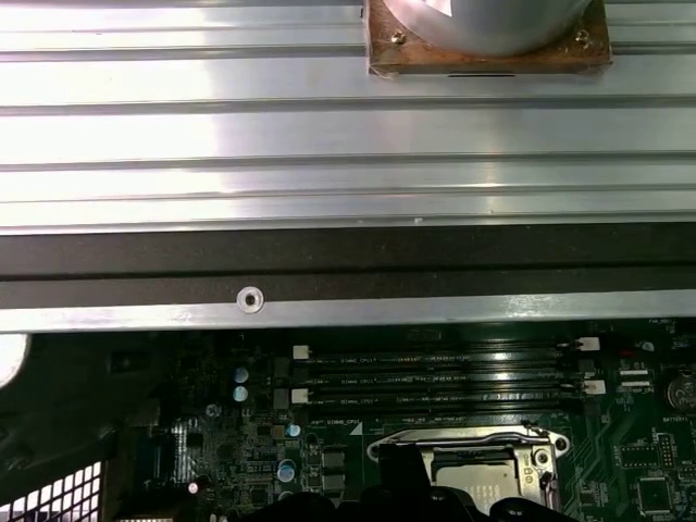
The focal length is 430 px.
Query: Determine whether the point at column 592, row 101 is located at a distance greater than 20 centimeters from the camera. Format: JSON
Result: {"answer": true}
